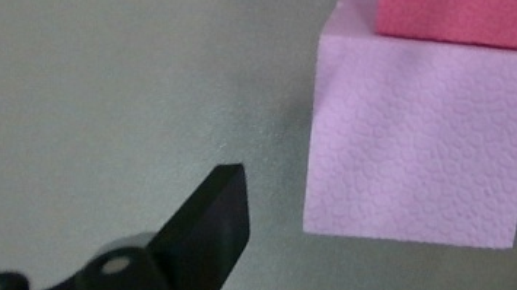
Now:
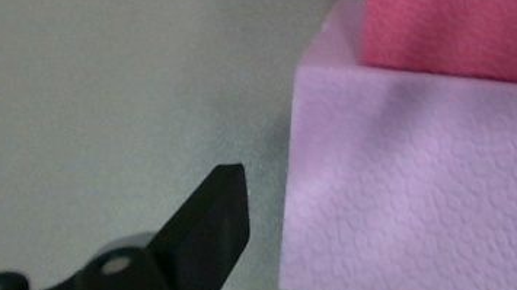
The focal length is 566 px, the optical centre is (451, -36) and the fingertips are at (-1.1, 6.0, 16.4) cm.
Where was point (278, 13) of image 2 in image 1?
out of view
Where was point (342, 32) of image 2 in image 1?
[355, 9]
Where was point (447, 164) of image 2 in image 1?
[450, 120]
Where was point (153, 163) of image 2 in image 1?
[178, 133]
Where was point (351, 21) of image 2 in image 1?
[362, 0]
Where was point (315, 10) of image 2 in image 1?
out of view
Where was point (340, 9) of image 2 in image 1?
out of view
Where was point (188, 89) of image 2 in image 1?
[211, 64]
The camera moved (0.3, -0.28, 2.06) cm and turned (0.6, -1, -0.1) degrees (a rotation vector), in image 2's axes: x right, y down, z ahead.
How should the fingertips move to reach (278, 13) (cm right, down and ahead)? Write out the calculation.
Match in image 1: out of view, so can't triangulate
Depth by eye ≈ 18.6 cm
Right of the camera = (x − centre x) × depth ÷ focal length = (278 − 451) × 18.6 ÷ 566 = -5.7 cm
Down from the camera = (y − centre y) × depth ÷ focal length = (13 − (-36)) × 18.6 ÷ 566 = 1.6 cm
Offset = (right, down, depth) − fingertips = (-5.7, 1.6, 18.6) − (-1.1, 6.0, 16.4) = (-4.6, -4.4, 2.2) cm
Between the fingers? no
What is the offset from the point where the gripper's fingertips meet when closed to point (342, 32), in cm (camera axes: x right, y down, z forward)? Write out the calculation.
Match in image 1: (355, 9)
Lens distortion: small
Without the rotation = (355, 9) rotated by (-0.6, 1, 0.1) degrees = (365, 15)
Disparity in x = 365 − 342 = 23 px
Pixels from centre = 365 − 451 = -86 px
Depth = (focal length × move right − pixels from centre × move ahead) ÷ disparity = (566 × 0.3 − (-86) × 2.06) ÷ 23 = (169.8 − (-177.16)) ÷ 23 = 346.96 ÷ 23 = 15.1 cm
Right of the camera = (x − centre x) × depth ÷ focal length = (342 − 451) × 15.1 ÷ 566 = -2.9 cm
Down from the camera = (y − centre y) × depth ÷ focal length = (32 − (-36)) × 15.1 ÷ 566 = 1.8 cm
Offset = (right, down, depth) − fingertips = (-2.9, 1.8, 15.1) − (-1.1, 6.0, 16.4) = (-1.8, -4.2, -1.3) cm
Between the fingers? no
